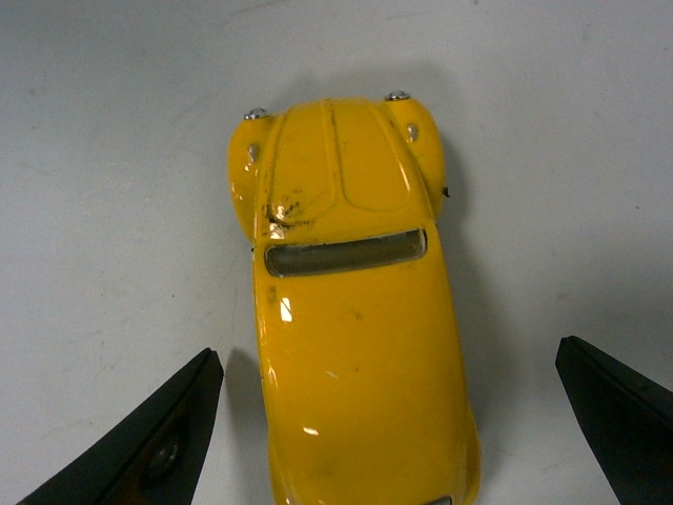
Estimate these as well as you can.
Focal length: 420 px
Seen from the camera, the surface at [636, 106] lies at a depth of twelve centimetres.
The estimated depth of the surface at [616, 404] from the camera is eight centimetres.
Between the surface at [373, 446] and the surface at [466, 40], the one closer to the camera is the surface at [373, 446].
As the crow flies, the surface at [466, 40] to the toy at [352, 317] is nine centimetres.
